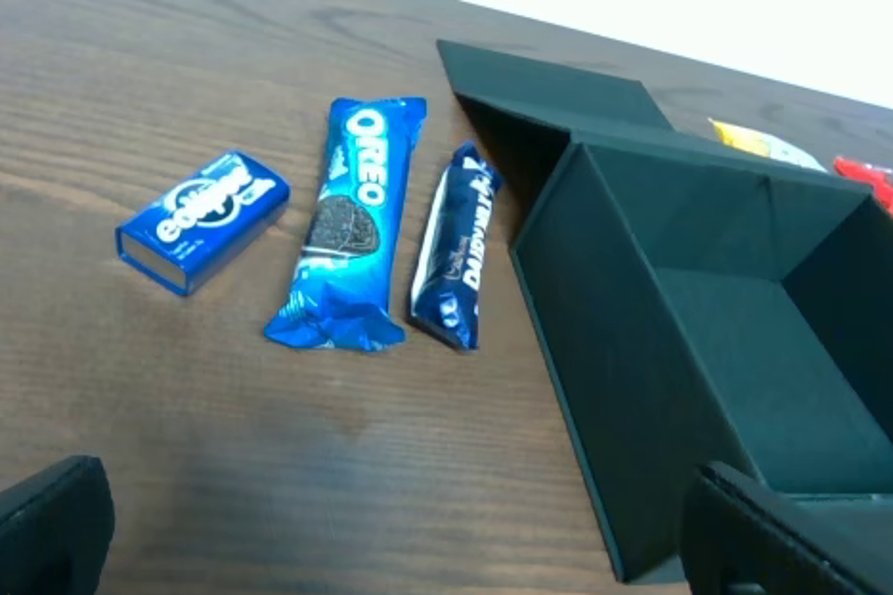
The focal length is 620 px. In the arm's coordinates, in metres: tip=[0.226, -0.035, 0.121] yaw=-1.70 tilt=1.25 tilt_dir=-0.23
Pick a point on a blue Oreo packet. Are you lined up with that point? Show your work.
Blue Oreo packet: pixel (333, 316)
Where the gripper would land if it went straight down: below the image
Error right in the image ≈ 0.006 m
Error up in the image ≈ 0.123 m
Image right, in the arm's axes = (cos(yaw), sin(yaw)) = (cos(-1.70), sin(-1.70)) = (-0.129, -0.992)
Image up, in the arm's axes = (-sin(yaw), cos(yaw)) = (0.992, -0.129)
Move = error right × image right + error up × image up = 0.006 × (-0.129, -0.992) + 0.123 × (0.992, -0.129) = (0.121, -0.022) m
New position = tip + move = (0.226, -0.035) + (0.121, -0.022) = (0.347, -0.057) m
Length of the move = √(0.121² + (-0.022)²) = 0.123 m
Lined up (within 0.02 m)? 0.123 ≥ 0.02, so no
